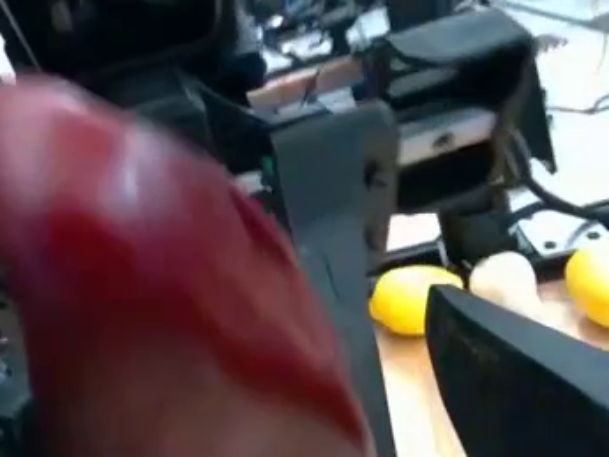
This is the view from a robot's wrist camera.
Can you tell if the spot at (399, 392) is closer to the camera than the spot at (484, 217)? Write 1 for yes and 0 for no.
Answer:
1
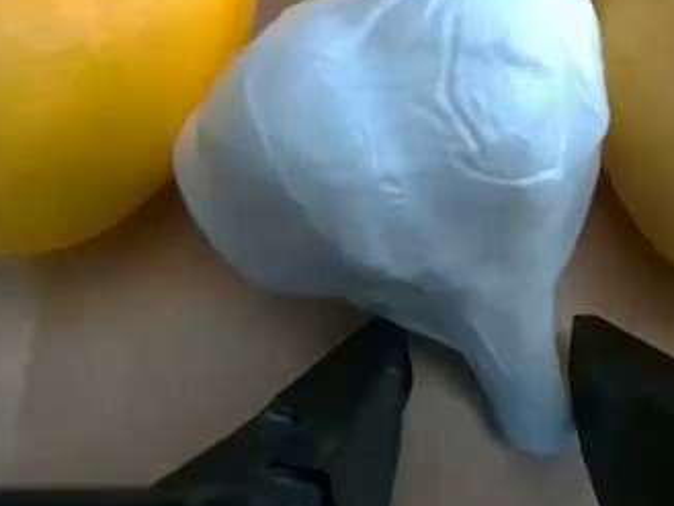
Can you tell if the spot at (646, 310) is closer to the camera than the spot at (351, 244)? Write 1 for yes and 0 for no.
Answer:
0
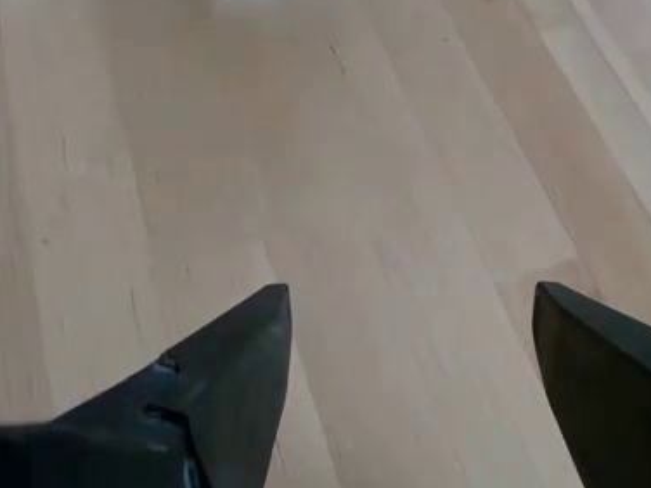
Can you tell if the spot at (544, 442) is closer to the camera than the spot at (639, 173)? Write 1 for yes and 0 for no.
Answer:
1
